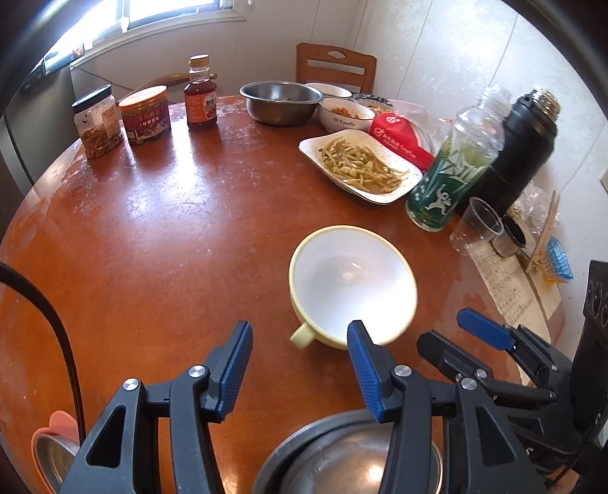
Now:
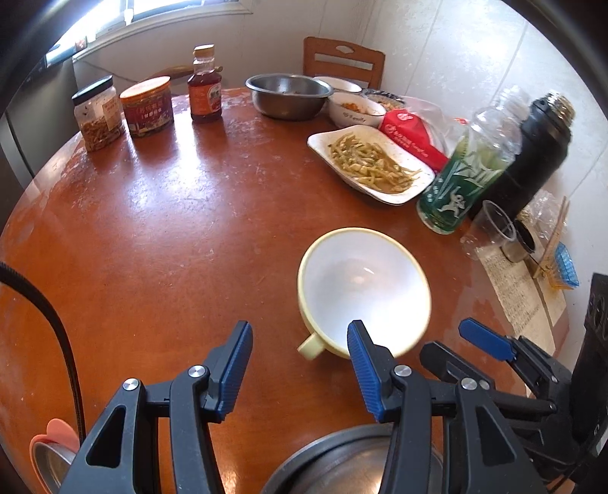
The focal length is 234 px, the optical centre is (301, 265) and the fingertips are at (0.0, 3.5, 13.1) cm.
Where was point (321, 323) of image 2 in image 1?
[313, 316]
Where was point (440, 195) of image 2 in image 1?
[426, 193]
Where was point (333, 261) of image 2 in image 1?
[322, 258]
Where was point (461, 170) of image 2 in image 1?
[446, 168]
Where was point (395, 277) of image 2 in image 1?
[383, 273]
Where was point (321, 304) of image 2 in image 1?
[313, 299]
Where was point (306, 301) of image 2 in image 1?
[297, 296]
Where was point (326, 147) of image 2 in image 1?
[316, 152]
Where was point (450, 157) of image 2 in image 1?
[436, 157]
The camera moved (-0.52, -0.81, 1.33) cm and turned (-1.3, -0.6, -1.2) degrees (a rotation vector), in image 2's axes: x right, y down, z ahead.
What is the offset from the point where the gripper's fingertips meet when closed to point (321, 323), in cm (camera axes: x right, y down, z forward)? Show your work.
Same point in image 1: (313, 316)
Lens distortion: too large to triangulate
Estimated depth ≈ 18.5 cm
Right of the camera ≈ 1.6 cm
Down from the camera ≈ 4.8 cm
From the fingertips = (right, down, depth) − fingertips = (1.6, 4.8, 18.5) − (0.0, 3.5, 13.1) = (1.6, 1.3, 5.4) cm
Would closing now pinch that exact spot? no
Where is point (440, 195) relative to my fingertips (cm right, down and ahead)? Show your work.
Same point in image 1: (426, 193)
Lens distortion: too large to triangulate
Estimated depth ≈ 24.9 cm
Right of the camera ≈ 17.6 cm
Down from the camera ≈ -8.9 cm
From the fingertips = (right, down, depth) − fingertips = (17.6, -8.9, 24.9) − (0.0, 3.5, 13.1) = (17.6, -12.4, 11.8) cm
Would closing now pinch that exact spot? no
